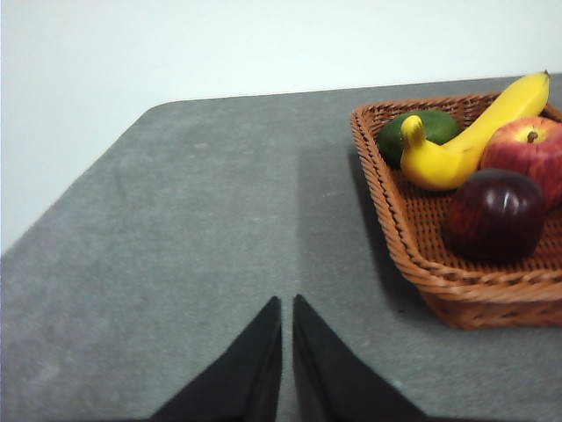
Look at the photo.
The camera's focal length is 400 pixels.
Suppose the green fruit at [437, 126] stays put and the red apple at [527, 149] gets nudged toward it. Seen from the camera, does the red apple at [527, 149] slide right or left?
left

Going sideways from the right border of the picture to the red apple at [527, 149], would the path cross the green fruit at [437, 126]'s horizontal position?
no

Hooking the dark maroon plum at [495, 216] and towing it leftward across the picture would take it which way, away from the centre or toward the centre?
toward the centre

